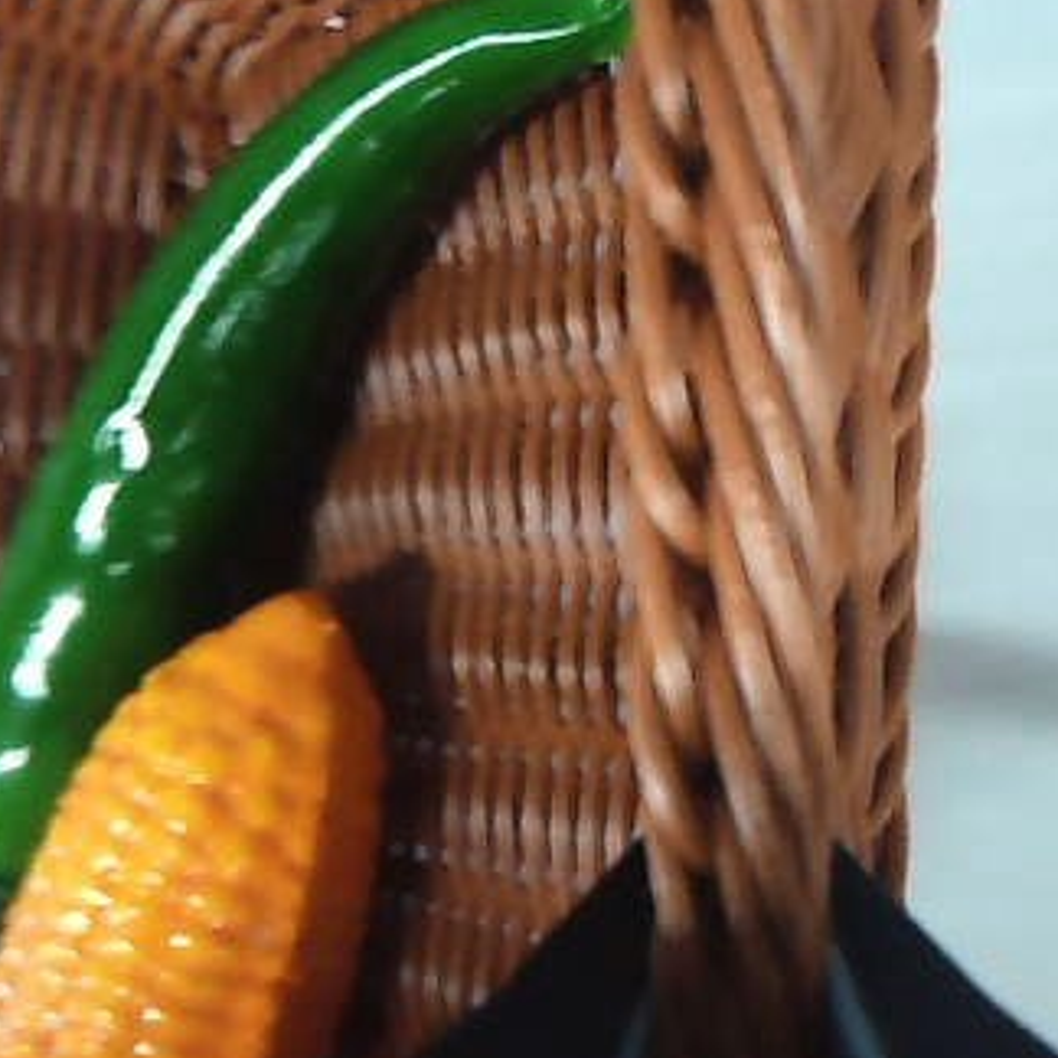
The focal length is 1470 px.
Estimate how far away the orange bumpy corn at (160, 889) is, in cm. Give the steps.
Physical span ≈ 4.1 cm
Edges: (42, 850), (358, 955)
Span in pixels = √((358 - 42)² + (955 - 850)²) = 333 px
Depth = focal length × physical span / span in pixels = 1470 × 4.1 / 333 = 18.1 cm
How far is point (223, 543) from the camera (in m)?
0.21
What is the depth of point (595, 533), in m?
0.19
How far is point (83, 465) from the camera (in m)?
0.20
